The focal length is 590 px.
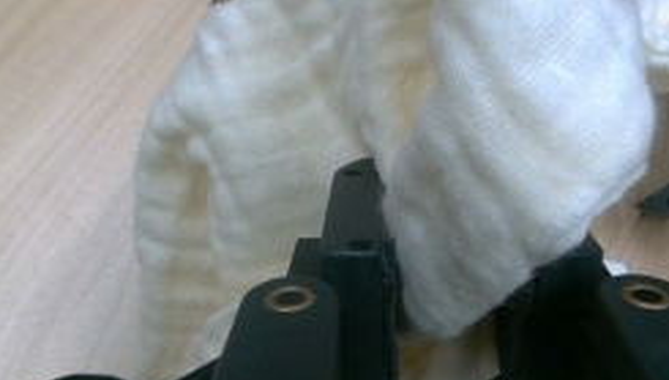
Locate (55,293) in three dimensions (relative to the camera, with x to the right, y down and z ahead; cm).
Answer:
(-8.2, 3.1, 18.3)

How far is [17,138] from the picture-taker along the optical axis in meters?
0.205

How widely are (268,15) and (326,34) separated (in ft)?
0.046

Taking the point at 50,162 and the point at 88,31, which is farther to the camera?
the point at 88,31

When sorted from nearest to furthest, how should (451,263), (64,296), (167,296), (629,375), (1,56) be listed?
(629,375) < (451,263) < (167,296) < (64,296) < (1,56)

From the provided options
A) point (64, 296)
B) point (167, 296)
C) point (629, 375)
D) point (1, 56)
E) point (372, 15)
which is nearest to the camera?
point (629, 375)

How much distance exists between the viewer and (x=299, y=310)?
0.240 feet

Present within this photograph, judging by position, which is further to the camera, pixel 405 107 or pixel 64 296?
pixel 64 296

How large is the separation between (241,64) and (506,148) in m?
0.068

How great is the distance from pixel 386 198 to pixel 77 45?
173 mm

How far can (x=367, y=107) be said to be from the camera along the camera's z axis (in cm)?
10.6

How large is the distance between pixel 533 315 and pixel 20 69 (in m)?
0.201

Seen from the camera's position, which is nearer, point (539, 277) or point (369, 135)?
point (539, 277)

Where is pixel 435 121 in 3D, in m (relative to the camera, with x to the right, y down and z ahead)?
(0.014, -0.009, 0.081)

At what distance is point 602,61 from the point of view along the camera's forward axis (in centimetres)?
7.3

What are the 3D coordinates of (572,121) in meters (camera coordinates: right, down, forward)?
(0.030, -0.009, 0.072)

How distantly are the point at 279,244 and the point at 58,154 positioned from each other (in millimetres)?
112

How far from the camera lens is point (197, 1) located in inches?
9.43

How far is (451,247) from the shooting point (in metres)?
0.083

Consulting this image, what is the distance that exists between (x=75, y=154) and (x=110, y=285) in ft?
0.157

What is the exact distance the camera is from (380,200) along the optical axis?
3.74 inches

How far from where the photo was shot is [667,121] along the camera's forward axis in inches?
9.47

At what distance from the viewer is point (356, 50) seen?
109mm
